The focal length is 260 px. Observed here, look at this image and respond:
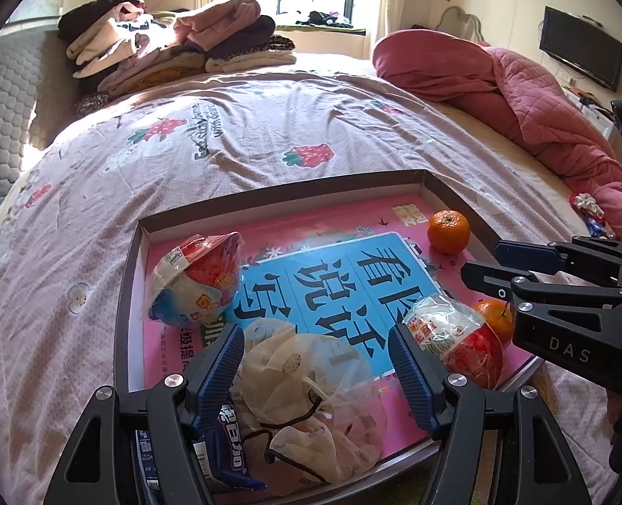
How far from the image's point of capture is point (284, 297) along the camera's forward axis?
0.598 ft

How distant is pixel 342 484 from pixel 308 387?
52mm

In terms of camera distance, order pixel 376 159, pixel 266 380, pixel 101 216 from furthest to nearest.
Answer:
1. pixel 376 159
2. pixel 101 216
3. pixel 266 380

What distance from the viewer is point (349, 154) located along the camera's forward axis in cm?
33.9

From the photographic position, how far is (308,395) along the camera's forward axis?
0.107 metres

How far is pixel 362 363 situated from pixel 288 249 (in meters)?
0.119

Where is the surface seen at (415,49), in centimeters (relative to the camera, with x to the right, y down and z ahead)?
(30.2, -60.5, 56.1)

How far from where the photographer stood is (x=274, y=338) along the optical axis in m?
0.119

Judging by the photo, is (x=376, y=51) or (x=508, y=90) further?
(x=376, y=51)

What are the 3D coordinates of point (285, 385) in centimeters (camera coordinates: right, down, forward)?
(-1.1, 5.9, 10.5)

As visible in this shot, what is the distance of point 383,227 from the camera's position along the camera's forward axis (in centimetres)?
23.7

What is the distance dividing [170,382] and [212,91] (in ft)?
2.175

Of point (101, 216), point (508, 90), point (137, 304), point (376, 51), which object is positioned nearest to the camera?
point (137, 304)

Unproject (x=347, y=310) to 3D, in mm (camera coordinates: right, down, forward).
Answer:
(25, 40, 176)

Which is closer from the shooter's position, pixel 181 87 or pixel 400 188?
pixel 400 188

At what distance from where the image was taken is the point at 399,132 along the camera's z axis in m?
0.397

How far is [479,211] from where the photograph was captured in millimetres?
272

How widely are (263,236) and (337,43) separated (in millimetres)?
2889

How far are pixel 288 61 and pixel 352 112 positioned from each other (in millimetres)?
726

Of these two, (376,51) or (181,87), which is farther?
(376,51)

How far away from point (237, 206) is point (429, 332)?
0.604 feet

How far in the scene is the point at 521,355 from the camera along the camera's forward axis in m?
0.142

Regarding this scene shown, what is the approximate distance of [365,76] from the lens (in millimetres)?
640
